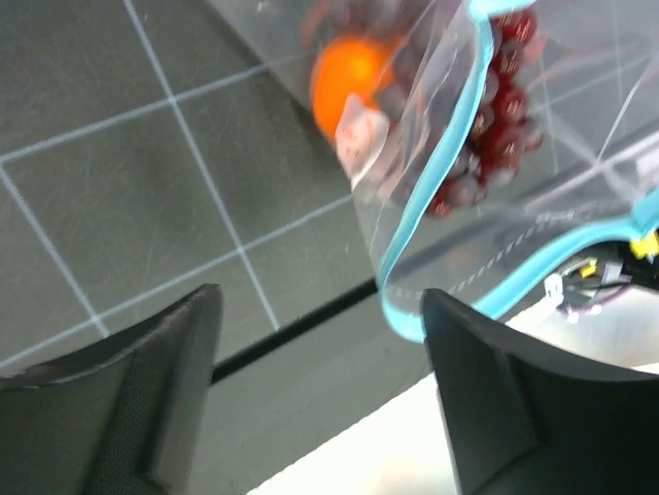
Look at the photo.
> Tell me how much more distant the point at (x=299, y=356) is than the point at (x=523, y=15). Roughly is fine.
Just about 13 centimetres.
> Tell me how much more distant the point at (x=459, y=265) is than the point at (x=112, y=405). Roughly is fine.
Just about 30 centimetres.
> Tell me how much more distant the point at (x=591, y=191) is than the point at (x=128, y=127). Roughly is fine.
Just about 16 centimetres.
